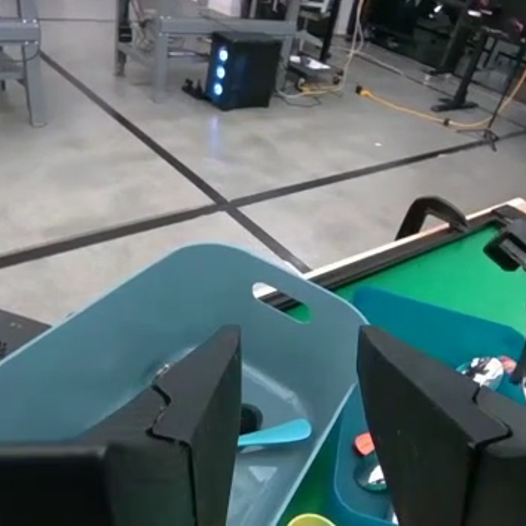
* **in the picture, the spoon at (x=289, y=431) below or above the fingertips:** Below
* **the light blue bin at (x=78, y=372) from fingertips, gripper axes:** Left: 13.9 cm / down: 13.7 cm / forward: 20.1 cm
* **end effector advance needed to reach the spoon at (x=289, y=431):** 23.2 cm
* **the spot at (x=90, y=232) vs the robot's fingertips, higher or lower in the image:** Higher
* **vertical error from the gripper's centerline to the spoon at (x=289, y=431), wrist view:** Down: 21.3 cm
